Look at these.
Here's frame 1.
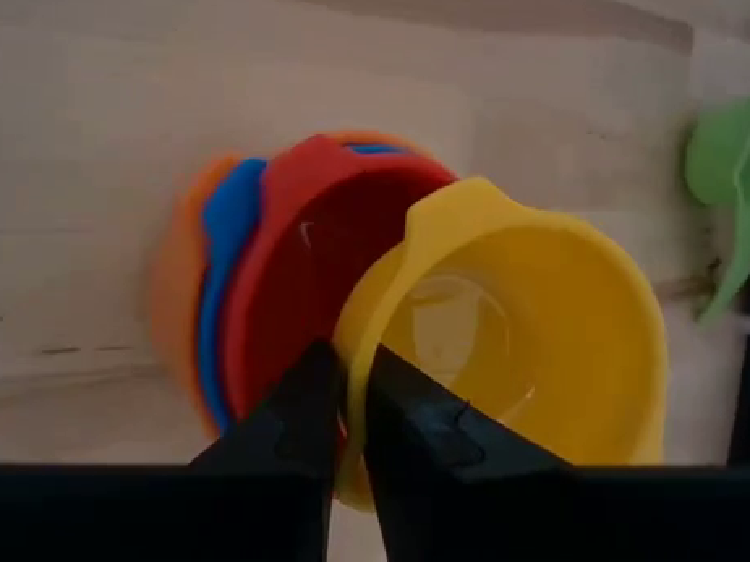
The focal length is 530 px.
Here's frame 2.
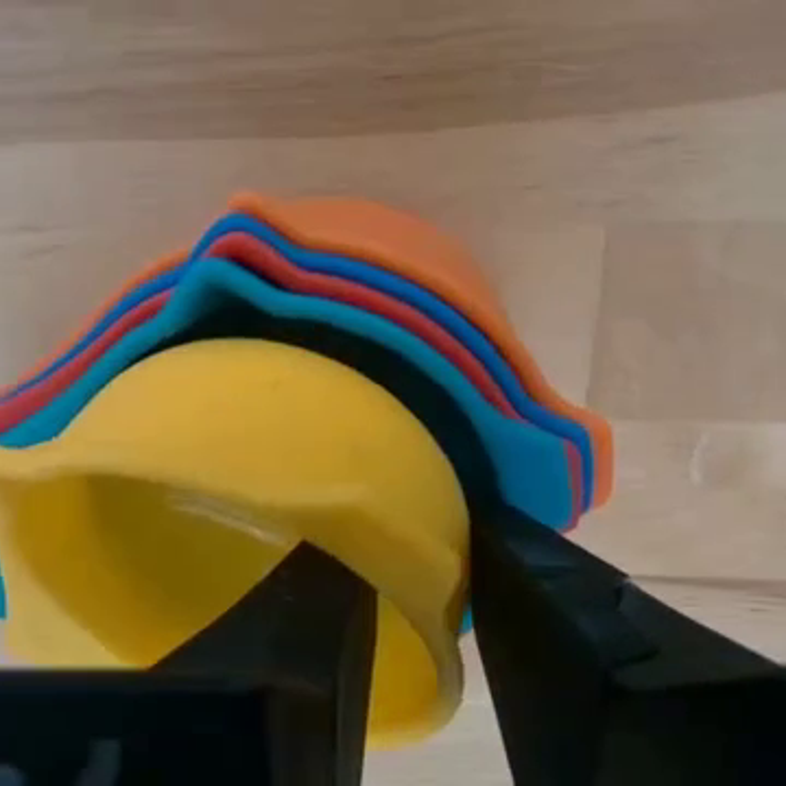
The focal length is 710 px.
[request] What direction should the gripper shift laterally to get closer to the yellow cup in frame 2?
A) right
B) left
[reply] B
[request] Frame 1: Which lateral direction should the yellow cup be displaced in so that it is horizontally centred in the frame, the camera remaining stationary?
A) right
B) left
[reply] B
